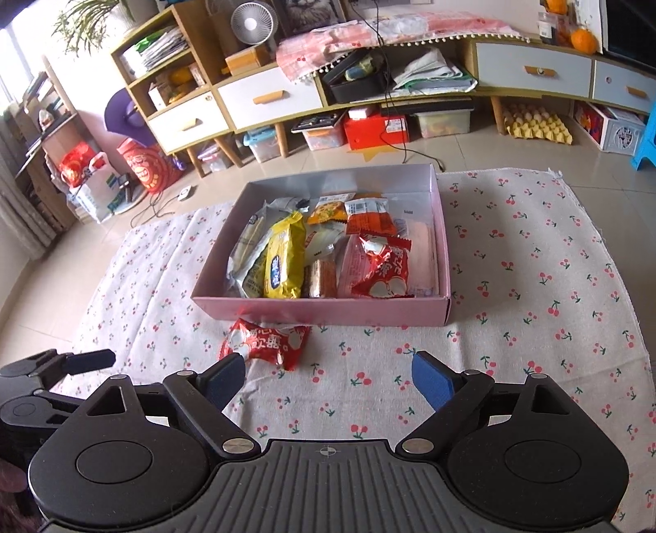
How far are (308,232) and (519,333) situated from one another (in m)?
0.247

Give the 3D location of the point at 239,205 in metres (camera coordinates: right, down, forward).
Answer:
(-0.117, -0.101, 0.379)

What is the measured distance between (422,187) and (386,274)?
0.172 metres

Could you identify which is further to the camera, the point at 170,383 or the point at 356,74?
the point at 356,74

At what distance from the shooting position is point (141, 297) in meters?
0.395

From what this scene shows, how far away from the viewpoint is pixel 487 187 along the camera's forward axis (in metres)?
0.344

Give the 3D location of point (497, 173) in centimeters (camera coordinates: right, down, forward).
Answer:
(22.8, -14.7, 35.1)

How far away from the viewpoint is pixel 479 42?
0.644 metres

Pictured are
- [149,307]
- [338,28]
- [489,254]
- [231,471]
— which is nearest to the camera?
[231,471]

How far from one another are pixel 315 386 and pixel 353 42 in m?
0.985

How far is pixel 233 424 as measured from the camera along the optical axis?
0.065 m

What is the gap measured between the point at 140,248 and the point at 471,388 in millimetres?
565

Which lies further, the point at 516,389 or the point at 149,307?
the point at 149,307

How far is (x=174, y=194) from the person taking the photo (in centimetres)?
130.4

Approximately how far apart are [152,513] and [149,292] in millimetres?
433

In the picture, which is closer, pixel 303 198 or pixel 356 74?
pixel 303 198

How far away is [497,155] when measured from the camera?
864mm

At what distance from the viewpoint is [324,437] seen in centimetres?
22.7

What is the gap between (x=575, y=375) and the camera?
0.188 meters

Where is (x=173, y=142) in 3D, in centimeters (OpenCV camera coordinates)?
(-68.2, -61.3, 111.5)

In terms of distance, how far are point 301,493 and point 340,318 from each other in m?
0.229

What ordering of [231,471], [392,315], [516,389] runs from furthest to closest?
[392,315], [516,389], [231,471]

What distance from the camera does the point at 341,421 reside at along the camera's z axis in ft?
0.760
